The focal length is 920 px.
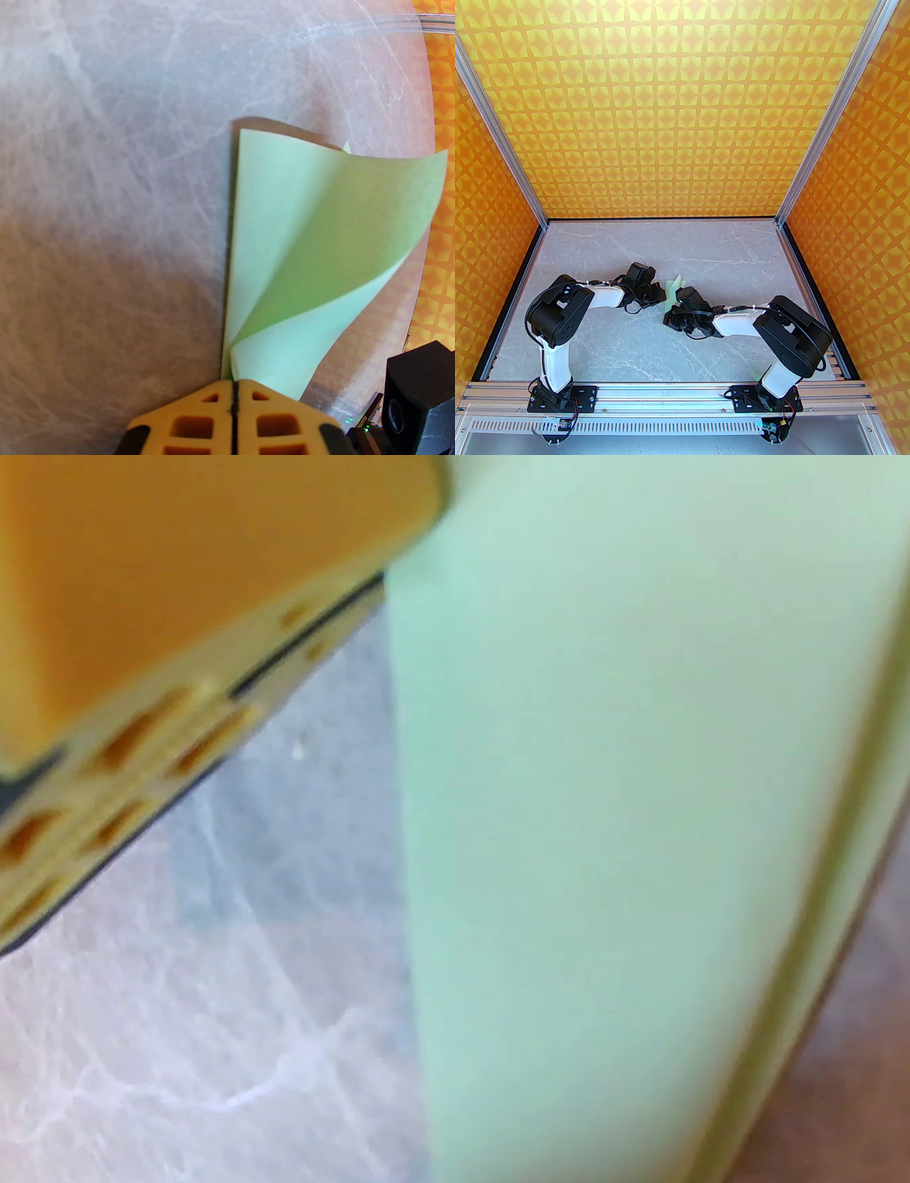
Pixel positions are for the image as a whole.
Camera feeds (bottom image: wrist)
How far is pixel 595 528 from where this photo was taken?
0.200ft

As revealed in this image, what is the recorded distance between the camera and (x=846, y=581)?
50 mm

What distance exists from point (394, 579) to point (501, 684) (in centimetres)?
1.4

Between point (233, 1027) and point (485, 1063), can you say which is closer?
point (485, 1063)

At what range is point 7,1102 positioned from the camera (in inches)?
7.02

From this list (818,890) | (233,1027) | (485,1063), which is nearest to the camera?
(818,890)

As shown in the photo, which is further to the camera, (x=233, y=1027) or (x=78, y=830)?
(x=233, y=1027)

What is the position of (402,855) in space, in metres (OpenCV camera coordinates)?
(-0.005, 0.003, 0.081)

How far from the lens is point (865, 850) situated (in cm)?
5.3

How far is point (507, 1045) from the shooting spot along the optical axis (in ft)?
0.24

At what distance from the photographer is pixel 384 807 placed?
3.24 inches

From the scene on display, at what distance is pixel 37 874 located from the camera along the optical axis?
0.196 ft

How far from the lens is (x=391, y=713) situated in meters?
0.08

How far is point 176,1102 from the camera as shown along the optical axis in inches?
4.69

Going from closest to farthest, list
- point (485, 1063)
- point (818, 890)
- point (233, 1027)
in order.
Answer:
point (818, 890) → point (485, 1063) → point (233, 1027)

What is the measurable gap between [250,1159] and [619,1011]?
6.3 cm

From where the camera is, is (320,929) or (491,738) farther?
(320,929)

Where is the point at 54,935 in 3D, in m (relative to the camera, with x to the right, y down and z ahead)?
(-0.066, 0.018, 0.139)

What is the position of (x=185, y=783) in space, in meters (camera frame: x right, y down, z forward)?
(-0.023, -0.003, 0.076)

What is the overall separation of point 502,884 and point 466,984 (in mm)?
10

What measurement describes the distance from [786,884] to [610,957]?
0.050ft

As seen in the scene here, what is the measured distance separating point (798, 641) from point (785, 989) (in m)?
0.02

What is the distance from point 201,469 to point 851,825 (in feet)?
0.15
